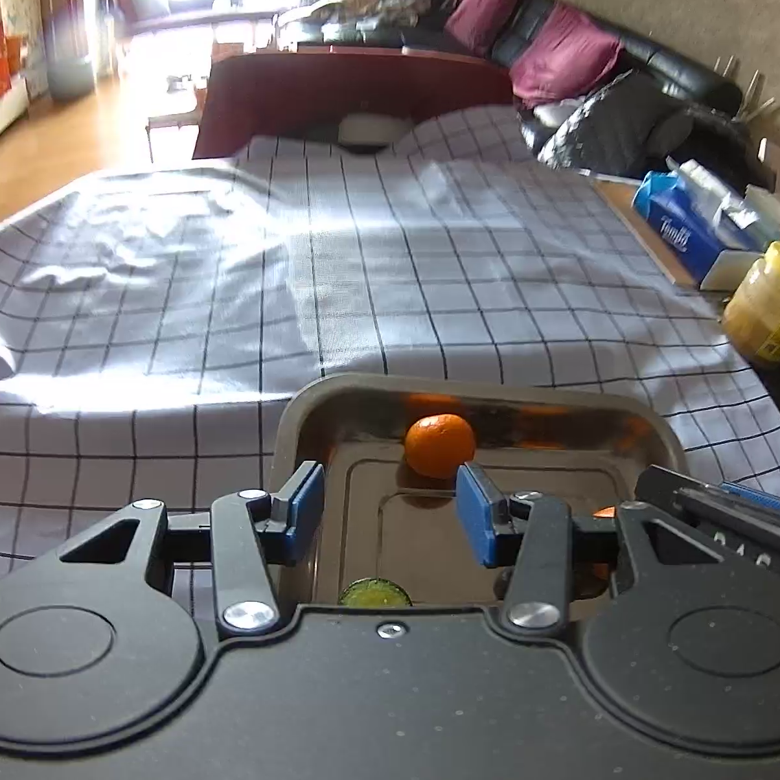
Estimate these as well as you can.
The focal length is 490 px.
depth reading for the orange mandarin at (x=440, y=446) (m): 0.262
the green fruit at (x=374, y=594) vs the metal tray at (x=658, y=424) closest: green fruit
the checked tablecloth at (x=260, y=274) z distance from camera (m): 0.373
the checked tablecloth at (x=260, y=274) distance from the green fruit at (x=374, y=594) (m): 0.264
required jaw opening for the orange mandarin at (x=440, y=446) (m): 0.041
